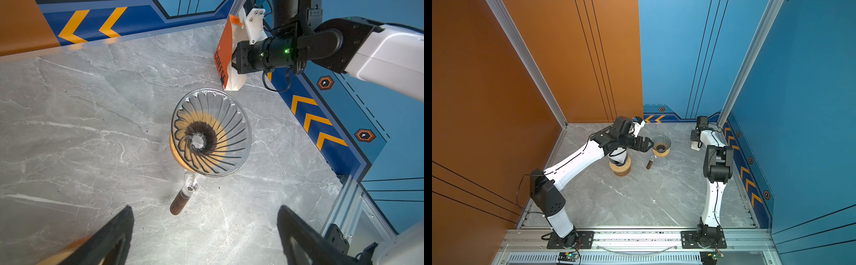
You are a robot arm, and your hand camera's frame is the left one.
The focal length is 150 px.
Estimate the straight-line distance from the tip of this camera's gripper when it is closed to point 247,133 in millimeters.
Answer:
136

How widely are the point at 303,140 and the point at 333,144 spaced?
0.447 ft

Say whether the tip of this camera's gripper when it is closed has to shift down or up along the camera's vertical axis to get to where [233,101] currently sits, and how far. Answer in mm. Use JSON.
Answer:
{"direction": "up", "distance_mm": 88}

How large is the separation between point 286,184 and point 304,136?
0.194 meters

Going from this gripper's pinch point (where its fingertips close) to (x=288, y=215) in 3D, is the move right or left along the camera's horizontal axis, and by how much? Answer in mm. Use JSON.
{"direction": "right", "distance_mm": 48}

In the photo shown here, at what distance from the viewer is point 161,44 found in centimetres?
43.6

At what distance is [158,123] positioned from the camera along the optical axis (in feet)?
1.165

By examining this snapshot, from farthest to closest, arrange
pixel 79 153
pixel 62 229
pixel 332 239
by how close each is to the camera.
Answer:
pixel 332 239
pixel 79 153
pixel 62 229

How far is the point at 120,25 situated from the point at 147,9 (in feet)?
0.275

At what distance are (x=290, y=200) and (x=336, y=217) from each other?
18.5 centimetres

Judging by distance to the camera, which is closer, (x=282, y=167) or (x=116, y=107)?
(x=116, y=107)

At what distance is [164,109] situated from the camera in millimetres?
372

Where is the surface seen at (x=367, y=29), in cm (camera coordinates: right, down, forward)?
(20.0, -11.6, 18.5)

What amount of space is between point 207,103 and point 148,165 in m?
0.194

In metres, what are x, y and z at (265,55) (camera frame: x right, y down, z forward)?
(0.122, -0.144, 0.310)

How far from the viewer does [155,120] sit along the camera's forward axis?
355 millimetres

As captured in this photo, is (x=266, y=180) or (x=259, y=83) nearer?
(x=266, y=180)

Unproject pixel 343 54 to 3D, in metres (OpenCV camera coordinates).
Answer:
(0.193, -0.098, 0.209)

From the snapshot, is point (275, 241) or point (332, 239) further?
point (332, 239)

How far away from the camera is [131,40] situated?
0.405 meters

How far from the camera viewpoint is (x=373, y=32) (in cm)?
18.3

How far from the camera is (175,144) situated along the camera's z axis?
0.574 ft

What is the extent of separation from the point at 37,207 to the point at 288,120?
650mm

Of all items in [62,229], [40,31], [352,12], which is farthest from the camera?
[352,12]

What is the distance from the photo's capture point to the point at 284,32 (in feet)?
0.895

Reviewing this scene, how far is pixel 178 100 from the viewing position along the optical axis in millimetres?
396

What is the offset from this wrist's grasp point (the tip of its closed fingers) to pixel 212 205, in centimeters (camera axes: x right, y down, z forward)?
(1.2, 11.0, 24.3)
